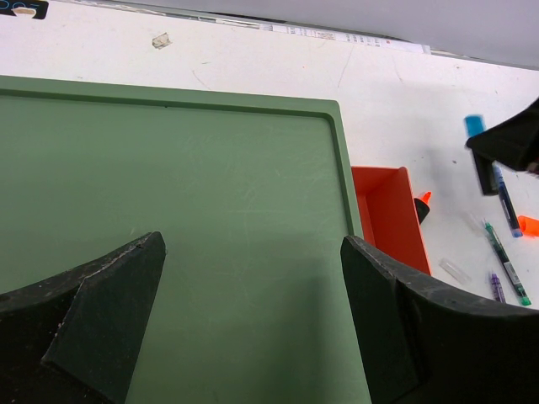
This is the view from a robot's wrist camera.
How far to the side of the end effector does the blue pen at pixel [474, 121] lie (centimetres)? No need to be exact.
27 cm to the right
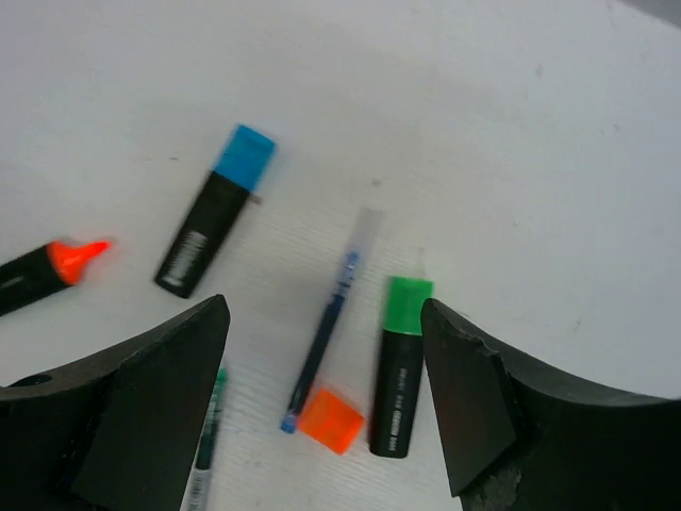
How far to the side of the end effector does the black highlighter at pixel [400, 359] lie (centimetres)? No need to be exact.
4 cm to the right
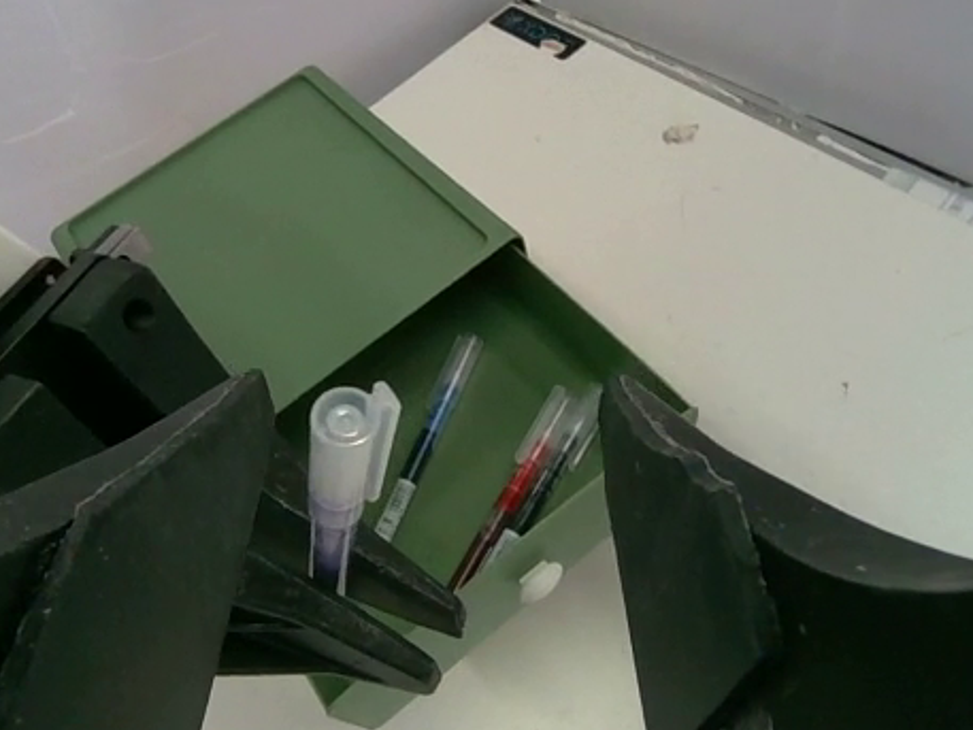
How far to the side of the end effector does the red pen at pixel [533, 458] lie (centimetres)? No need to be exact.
4 cm to the right
